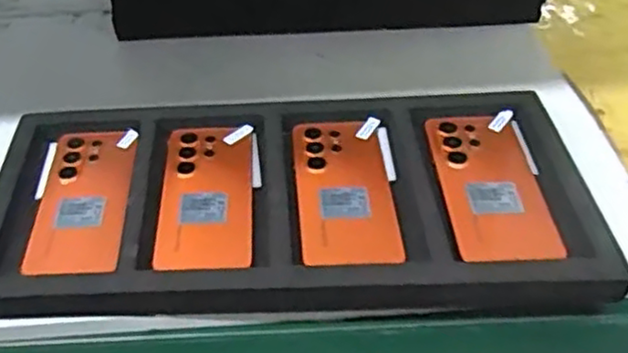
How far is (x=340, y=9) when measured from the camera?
782 millimetres

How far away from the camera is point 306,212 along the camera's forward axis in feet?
1.801

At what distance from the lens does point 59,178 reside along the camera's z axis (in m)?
0.576

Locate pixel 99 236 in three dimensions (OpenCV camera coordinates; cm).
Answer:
(-17.3, 4.9, 53.0)

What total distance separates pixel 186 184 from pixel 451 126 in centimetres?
24.3

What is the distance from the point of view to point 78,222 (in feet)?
1.785

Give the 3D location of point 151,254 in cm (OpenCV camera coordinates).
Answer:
(-12.6, 6.1, 51.5)

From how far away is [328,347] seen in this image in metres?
0.504

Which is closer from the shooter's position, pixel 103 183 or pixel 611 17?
pixel 103 183

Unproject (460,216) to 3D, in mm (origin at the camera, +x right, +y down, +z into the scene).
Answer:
(113, 31, 554)

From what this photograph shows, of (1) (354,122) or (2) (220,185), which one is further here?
(1) (354,122)

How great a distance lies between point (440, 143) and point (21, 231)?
0.368 metres

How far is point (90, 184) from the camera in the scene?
57.4 centimetres

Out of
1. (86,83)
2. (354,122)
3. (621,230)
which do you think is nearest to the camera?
(621,230)

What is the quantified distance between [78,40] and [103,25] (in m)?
0.039

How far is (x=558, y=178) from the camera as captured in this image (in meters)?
0.584

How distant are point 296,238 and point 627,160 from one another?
321mm

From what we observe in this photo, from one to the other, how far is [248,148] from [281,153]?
0.034 metres

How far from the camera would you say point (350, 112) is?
0.650 metres

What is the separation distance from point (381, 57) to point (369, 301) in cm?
35.7

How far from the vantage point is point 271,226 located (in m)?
0.534

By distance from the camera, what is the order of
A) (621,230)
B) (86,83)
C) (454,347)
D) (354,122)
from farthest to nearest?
(86,83), (354,122), (621,230), (454,347)

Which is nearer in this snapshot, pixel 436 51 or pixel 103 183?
pixel 103 183
